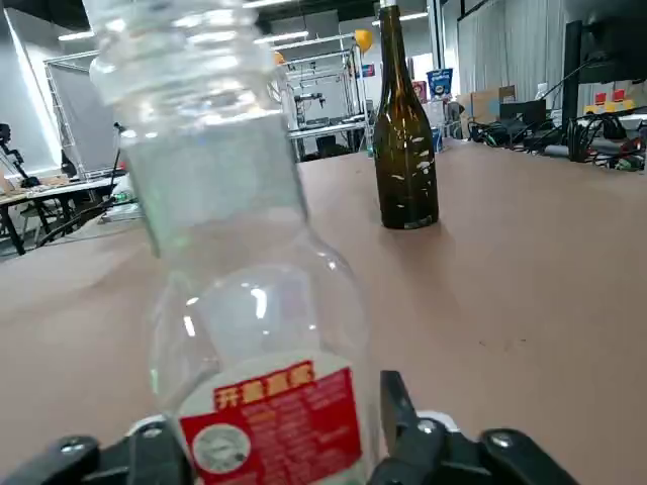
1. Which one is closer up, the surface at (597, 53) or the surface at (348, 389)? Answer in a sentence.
Depth-wise, of the surface at (597, 53) and the surface at (348, 389), the nearer is the surface at (348, 389).
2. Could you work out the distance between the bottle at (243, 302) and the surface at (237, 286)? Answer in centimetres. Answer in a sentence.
As the crow flies, the bottle at (243, 302) to the surface at (237, 286) is 0.5 cm.
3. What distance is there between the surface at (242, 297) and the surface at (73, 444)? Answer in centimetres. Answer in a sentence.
The surface at (73, 444) lies at a distance from the surface at (242, 297) of about 5.5 cm.
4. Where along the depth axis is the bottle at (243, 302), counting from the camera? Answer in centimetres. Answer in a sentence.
As far as I can tell, the bottle at (243, 302) is 9.9 cm from the camera.
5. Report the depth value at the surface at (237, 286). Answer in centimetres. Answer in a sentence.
From the viewpoint of this photo, the surface at (237, 286) is 10.1 cm away.
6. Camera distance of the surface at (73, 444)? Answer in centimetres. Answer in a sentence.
Looking through the camera, the surface at (73, 444) is about 9.7 cm away.
